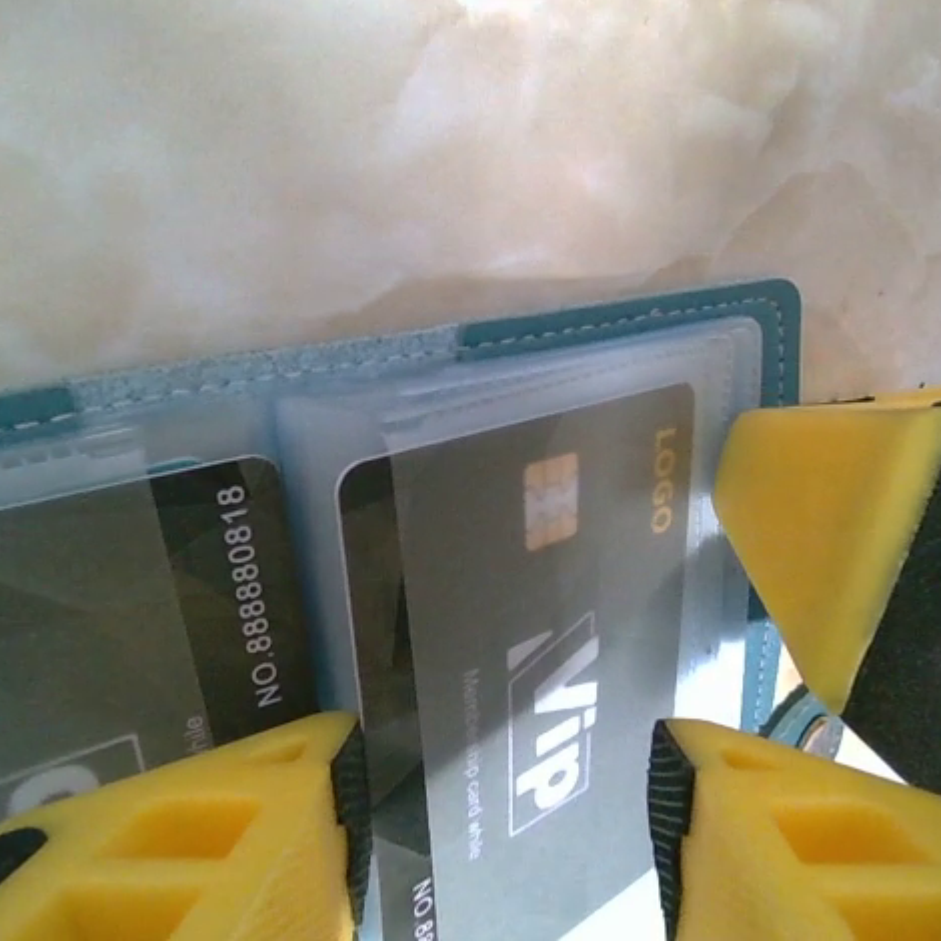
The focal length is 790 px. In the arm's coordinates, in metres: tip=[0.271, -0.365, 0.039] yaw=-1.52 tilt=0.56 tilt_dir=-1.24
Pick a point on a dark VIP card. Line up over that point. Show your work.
Dark VIP card: pixel (543, 601)
Going straight down, the gripper lands at: (478, 714)
Gap right in the image ~ 0.011 m
Gap up in the image ~ 0.012 m
Image right, in the arm's axes = (cos(yaw), sin(yaw)) = (cos(-1.52), sin(-1.52)) = (0.051, -0.999)
Image up, in the arm's axes = (-sin(yaw), cos(yaw)) = (0.999, 0.051)
Move = gap right * image right + gap up * image up = 0.011 * (0.051, -0.999) + 0.012 * (0.999, 0.051) = (0.013, -0.010) m
Target = tip + move = (0.271, -0.365) + (0.013, -0.010) = (0.284, -0.375) m
Distance to move = sqrt(0.013**2 + (-0.010)**2) = 0.016 m
Lined up before the move (within 0.02 m)? 0.016 < 0.02, so yes
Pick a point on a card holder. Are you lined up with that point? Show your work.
Card holder: pixel (633, 325)
Going straight down, the gripper lands at: (478, 714)
Gap right in the image ~ 0.031 m
Gap up in the image ~ 0.046 m
Image right, in the arm's axes = (cos(yaw), sin(yaw)) = (cos(-1.52), sin(-1.52)) = (0.051, -0.999)
Image up, in the arm's axes = (-sin(yaw), cos(yaw)) = (0.999, 0.051)
Move = gap right * image right + gap up * image up = 0.031 * (0.051, -0.999) + 0.046 * (0.999, 0.051) = (0.048, -0.029) m
Target = tip + move = (0.271, -0.365) + (0.048, -0.029) = (0.319, -0.394) m
Distance to move = sqrt(0.048**2 + (-0.029)**2) = 0.056 m
Lined up (within 0.02 m)? 0.056 >= 0.02, so no
